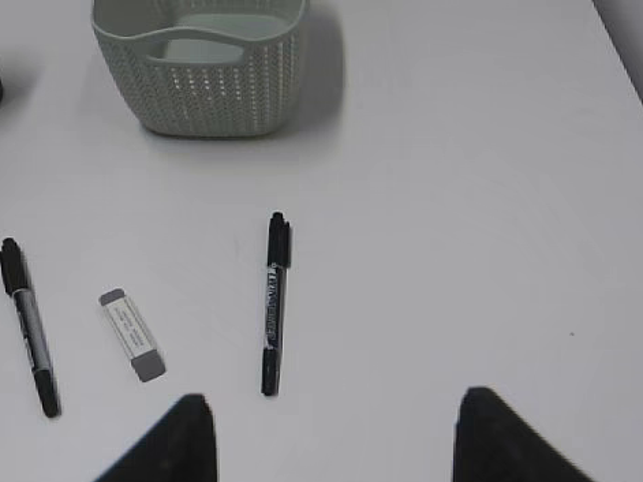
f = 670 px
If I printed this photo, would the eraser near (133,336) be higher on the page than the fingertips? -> Yes.
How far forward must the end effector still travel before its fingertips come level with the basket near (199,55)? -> About 396 millimetres along the axis.
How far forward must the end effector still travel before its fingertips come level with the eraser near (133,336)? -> About 248 millimetres along the axis.
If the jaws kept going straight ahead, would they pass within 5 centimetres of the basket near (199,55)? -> no
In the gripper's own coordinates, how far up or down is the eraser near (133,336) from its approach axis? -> Shift 105 millimetres down.
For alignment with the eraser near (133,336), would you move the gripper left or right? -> Confirmed: left.
